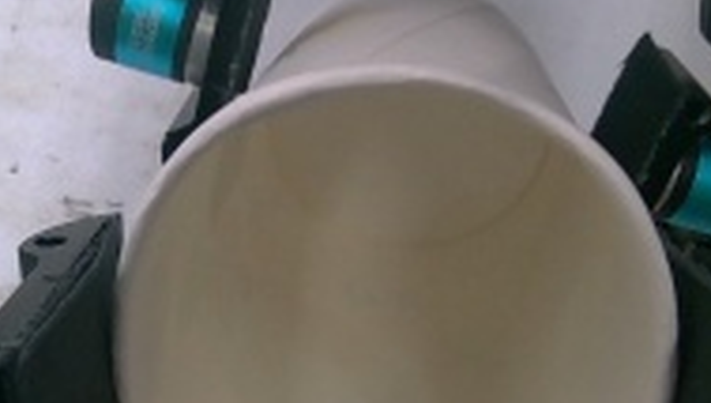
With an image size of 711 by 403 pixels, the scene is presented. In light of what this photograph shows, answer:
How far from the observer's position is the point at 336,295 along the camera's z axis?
13.6 cm

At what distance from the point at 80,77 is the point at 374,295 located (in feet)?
0.400

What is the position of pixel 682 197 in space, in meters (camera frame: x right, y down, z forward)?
(0.048, 0.000, 0.124)

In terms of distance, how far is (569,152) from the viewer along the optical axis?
0.261 feet

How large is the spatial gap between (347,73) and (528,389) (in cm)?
5.0

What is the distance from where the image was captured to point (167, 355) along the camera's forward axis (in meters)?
0.095

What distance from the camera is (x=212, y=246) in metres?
0.112

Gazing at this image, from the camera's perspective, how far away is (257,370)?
0.111 m

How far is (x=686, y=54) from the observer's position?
22.5cm

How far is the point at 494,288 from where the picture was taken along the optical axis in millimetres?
130

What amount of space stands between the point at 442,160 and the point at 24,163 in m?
0.120

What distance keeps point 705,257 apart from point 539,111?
0.094ft

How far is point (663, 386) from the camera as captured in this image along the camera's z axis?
8.8 centimetres

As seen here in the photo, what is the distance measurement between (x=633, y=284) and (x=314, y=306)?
2.24 inches

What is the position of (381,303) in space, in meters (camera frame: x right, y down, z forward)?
(0.004, 0.017, 0.137)

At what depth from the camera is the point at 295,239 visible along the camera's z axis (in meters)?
0.142

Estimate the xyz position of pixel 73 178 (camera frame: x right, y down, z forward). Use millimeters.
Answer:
(-74, -6, 209)

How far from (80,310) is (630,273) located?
0.058 m
